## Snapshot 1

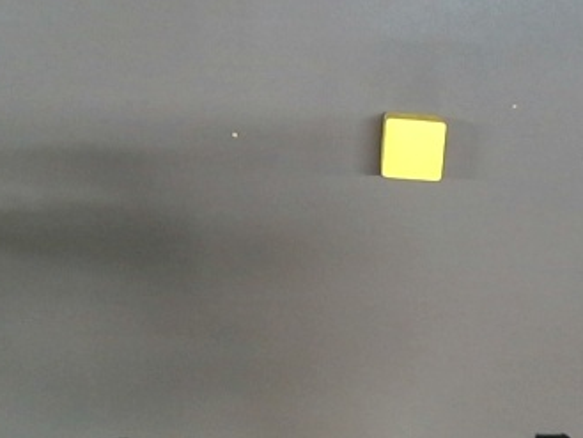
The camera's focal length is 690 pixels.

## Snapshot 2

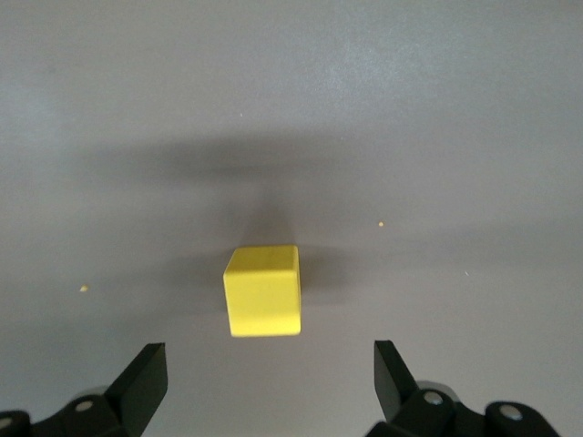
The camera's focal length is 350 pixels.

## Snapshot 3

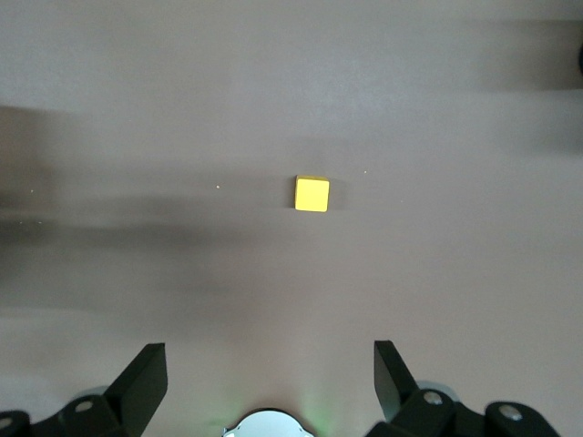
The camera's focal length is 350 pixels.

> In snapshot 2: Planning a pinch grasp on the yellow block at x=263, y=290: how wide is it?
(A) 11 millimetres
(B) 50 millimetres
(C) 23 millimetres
(B)
